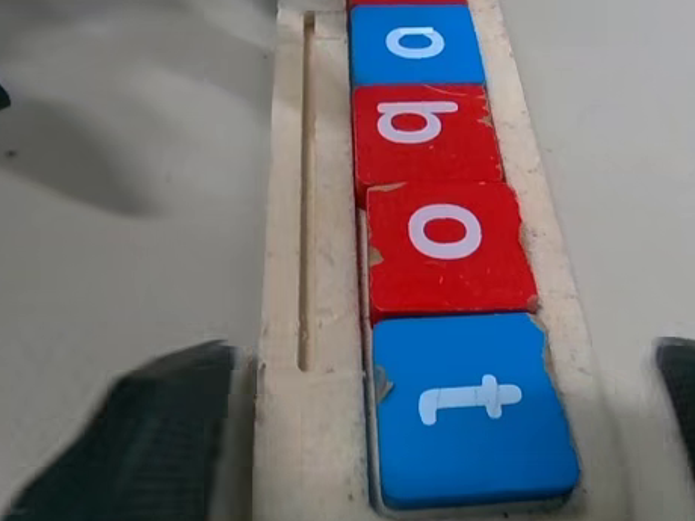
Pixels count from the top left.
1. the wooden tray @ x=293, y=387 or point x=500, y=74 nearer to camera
wooden tray @ x=293, y=387
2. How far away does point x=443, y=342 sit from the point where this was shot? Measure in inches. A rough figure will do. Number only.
4
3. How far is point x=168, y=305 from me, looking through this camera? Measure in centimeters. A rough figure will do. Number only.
12
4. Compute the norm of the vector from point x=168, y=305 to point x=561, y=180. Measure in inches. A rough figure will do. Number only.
3
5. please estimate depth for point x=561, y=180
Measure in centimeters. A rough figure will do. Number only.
13
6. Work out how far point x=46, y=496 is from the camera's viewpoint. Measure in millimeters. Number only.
62
